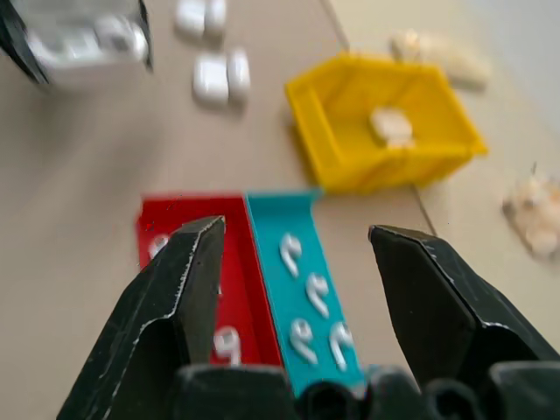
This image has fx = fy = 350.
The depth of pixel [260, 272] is 23.3 cm.
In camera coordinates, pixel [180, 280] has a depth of 6.4 cm.
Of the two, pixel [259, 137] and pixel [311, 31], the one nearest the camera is pixel [259, 137].
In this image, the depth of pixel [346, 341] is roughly 24.9 cm.
